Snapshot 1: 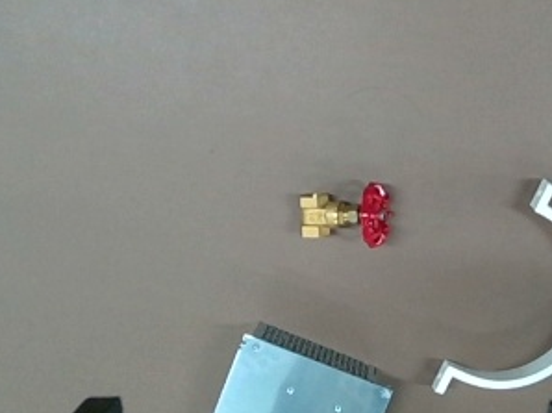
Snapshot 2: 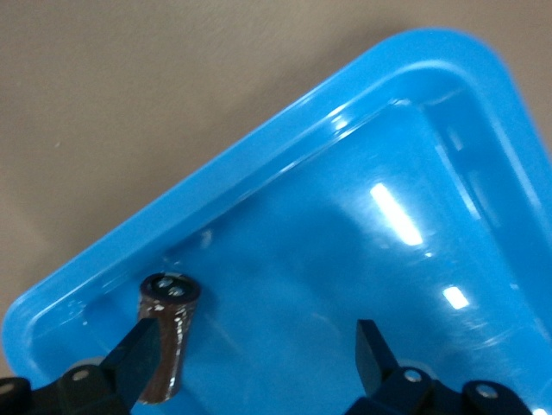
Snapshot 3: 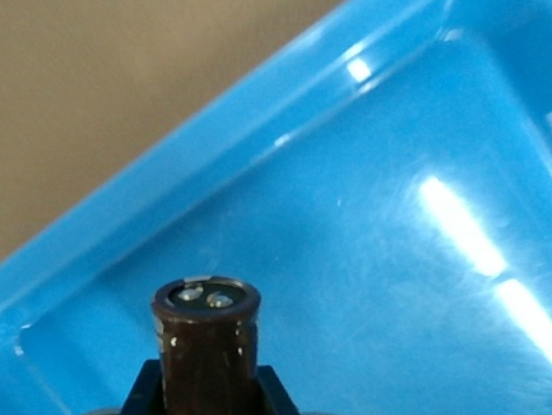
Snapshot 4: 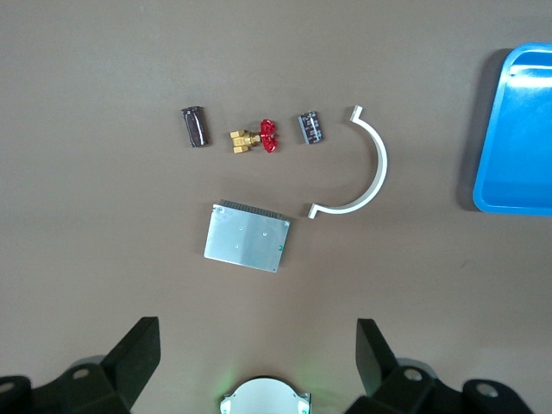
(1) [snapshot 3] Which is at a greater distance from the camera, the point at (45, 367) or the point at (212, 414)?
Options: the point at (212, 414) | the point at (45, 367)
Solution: the point at (45, 367)
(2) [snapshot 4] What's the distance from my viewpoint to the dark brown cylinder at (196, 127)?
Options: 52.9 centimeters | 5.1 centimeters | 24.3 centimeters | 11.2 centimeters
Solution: 52.9 centimeters
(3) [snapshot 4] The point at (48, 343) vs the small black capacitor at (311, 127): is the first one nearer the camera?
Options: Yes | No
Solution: No
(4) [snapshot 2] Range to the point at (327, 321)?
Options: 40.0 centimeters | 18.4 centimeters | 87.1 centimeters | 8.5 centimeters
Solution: 18.4 centimeters
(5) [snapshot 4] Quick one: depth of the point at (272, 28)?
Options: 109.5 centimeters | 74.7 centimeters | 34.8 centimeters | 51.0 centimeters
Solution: 51.0 centimeters
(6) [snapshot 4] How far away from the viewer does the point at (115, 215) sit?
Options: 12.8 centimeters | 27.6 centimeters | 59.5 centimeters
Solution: 59.5 centimeters
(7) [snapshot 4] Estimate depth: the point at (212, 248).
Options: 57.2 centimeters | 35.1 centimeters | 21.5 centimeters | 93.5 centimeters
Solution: 57.2 centimeters
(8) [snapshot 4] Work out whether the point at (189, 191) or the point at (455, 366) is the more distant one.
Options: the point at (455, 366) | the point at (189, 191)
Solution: the point at (455, 366)
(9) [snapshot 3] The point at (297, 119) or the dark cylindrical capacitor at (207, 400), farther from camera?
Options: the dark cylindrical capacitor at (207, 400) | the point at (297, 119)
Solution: the point at (297, 119)
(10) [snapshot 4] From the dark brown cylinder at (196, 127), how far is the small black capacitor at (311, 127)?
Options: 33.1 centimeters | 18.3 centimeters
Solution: 18.3 centimeters
